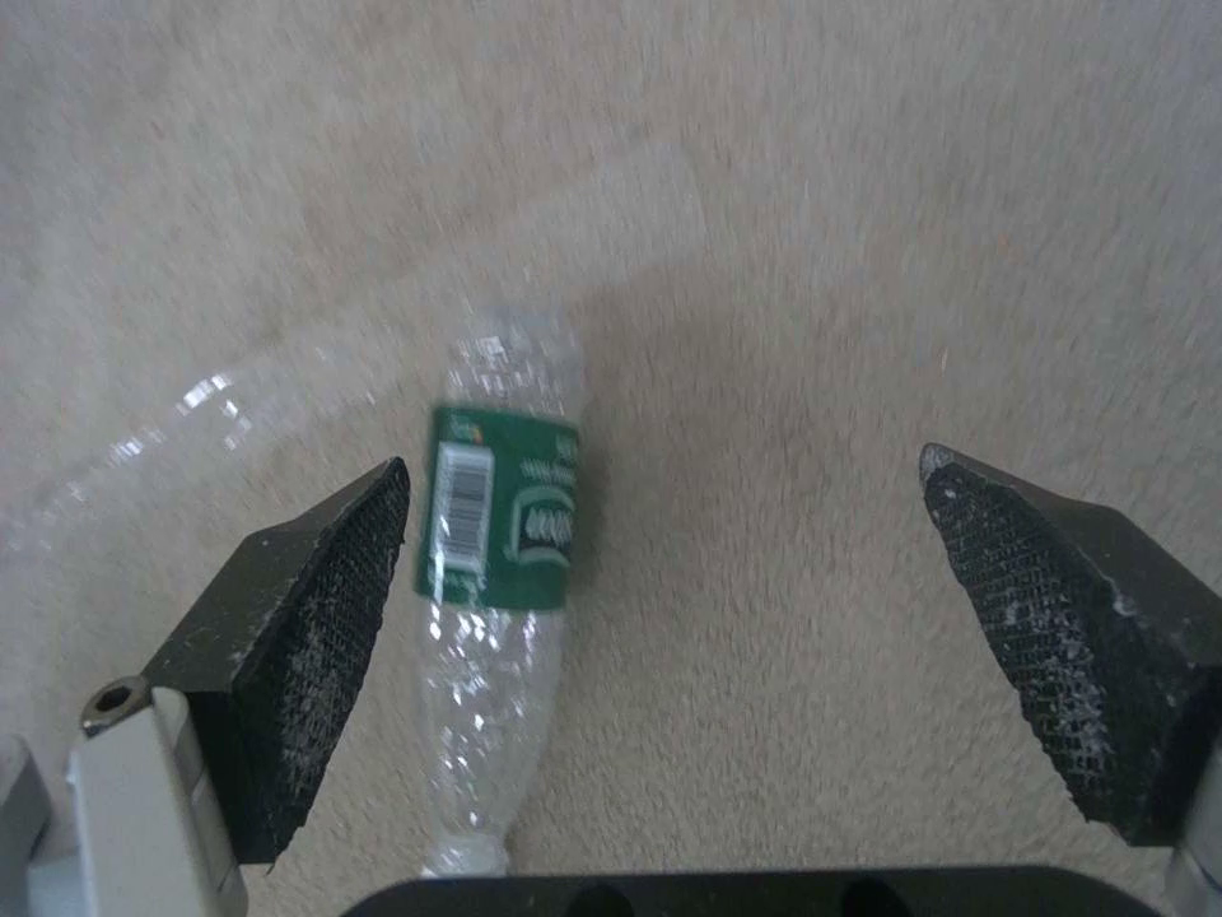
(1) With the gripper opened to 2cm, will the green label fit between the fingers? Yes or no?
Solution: no
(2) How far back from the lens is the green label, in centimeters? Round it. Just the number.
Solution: 22
